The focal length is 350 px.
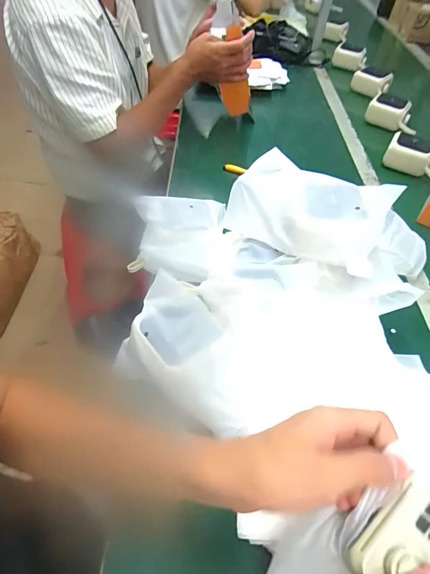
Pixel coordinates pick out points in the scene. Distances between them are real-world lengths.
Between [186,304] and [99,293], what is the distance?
931mm

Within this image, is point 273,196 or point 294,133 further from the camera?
point 294,133

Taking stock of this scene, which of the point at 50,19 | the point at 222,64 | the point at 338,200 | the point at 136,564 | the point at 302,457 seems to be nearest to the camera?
the point at 302,457

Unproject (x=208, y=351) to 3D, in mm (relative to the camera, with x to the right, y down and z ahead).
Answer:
(-7, 70, 377)

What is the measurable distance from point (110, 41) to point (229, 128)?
0.317 meters

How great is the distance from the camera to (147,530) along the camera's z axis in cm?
31.1

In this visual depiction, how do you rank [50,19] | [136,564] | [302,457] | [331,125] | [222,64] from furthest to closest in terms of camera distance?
1. [331,125]
2. [222,64]
3. [50,19]
4. [136,564]
5. [302,457]

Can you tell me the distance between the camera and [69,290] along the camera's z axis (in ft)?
4.060

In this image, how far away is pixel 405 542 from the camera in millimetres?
232

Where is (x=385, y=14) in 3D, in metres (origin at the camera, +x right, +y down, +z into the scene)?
(0.818, -1.303, 1.715)

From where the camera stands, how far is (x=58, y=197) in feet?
6.248

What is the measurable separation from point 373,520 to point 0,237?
150.9 centimetres

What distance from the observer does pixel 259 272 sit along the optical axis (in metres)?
0.400

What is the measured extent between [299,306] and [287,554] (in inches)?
9.26

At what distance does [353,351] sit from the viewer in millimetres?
433

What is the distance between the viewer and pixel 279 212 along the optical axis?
0.419 metres

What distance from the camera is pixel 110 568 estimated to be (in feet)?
0.970

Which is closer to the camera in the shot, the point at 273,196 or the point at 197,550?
the point at 197,550

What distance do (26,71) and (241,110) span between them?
17.80 inches

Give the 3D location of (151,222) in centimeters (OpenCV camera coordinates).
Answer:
(-9.5, -9.7, 52.6)

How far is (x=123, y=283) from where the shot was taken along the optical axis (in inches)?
49.42

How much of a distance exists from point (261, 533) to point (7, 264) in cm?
137.3

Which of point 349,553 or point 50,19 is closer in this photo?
point 349,553
